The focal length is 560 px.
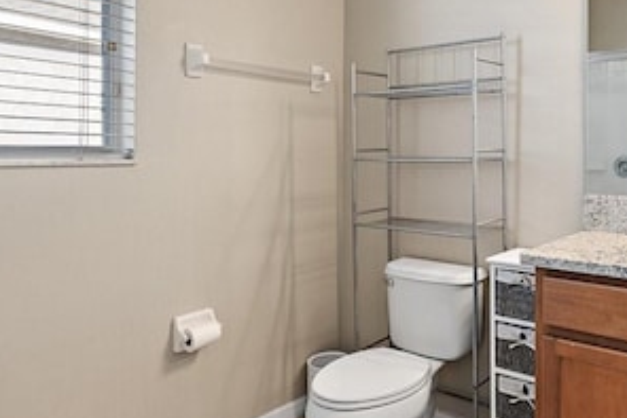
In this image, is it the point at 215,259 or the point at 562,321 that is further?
the point at 215,259

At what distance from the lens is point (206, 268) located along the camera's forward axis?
227 cm

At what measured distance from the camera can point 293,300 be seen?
2.58 meters

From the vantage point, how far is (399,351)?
7.28 feet

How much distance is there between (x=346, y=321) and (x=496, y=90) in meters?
1.35

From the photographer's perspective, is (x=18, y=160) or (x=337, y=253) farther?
(x=337, y=253)

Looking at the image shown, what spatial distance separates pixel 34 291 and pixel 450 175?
1493mm

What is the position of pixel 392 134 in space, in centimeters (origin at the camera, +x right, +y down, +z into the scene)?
(38, -34, 250)

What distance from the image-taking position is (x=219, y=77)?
2.23 m

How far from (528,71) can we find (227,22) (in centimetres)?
119

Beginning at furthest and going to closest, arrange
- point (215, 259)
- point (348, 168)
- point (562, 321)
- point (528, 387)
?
point (348, 168) → point (215, 259) → point (528, 387) → point (562, 321)

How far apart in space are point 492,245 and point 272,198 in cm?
95

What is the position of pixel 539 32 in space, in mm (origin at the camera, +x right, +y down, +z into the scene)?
(855, -664, 1924)

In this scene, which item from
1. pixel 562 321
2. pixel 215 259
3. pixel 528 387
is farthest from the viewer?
pixel 215 259

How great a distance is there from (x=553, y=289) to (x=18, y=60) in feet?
5.52

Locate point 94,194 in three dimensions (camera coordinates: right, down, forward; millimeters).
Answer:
(-674, -61, 1969)

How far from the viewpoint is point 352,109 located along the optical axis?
2419 mm

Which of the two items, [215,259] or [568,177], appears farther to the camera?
[215,259]

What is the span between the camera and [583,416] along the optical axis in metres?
1.38

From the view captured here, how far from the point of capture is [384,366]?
79.7 inches

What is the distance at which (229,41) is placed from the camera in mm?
2244

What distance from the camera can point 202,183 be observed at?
87.6 inches

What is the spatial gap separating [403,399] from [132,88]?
1377 mm
